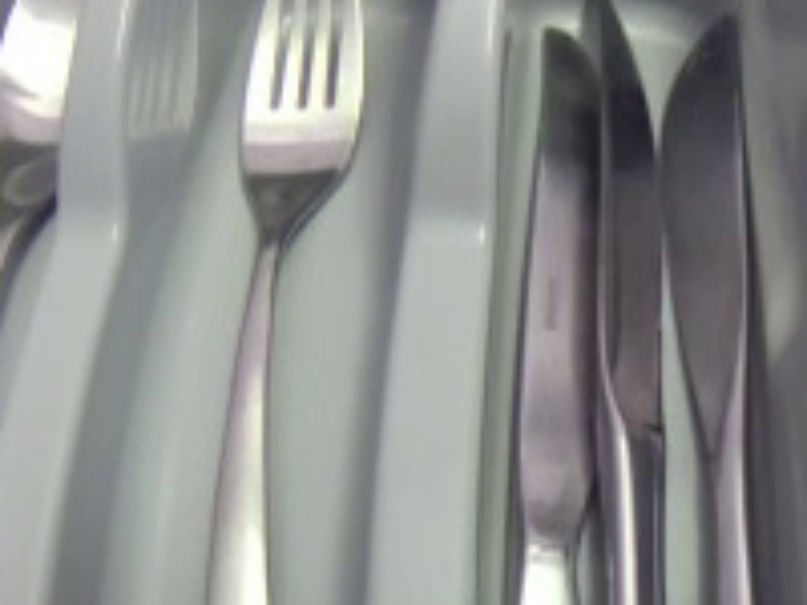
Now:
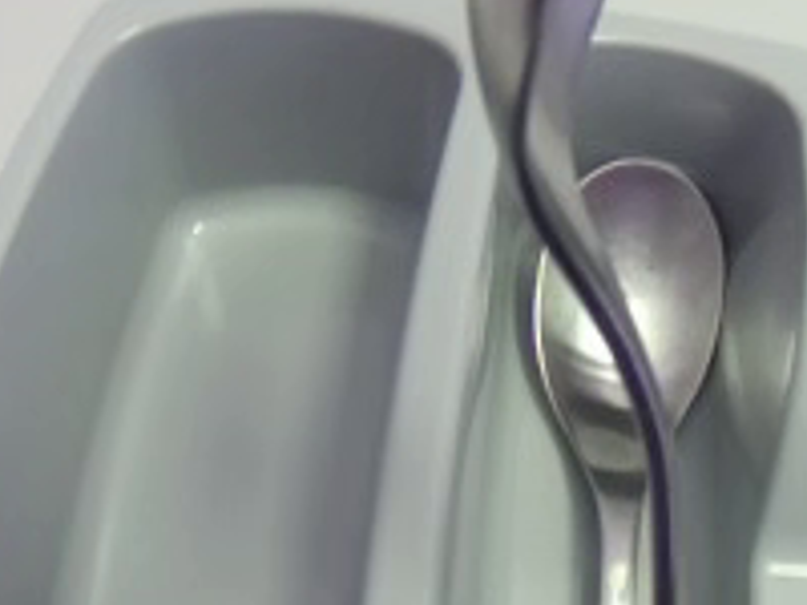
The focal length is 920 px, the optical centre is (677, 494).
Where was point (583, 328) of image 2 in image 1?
[10, 72]
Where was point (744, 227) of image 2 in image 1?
out of view
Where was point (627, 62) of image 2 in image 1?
out of view
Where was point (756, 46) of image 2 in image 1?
out of view
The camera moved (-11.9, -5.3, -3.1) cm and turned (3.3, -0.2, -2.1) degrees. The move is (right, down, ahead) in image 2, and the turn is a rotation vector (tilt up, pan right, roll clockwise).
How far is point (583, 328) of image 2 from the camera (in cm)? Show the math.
Same point in image 1: (10, 72)
Lens distortion: too large to triangulate
Depth by eye ≈ 17.7 cm
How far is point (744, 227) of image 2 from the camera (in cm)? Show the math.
Same point in image 1: out of view, so can't triangulate
Depth by eye ≈ 18.4 cm
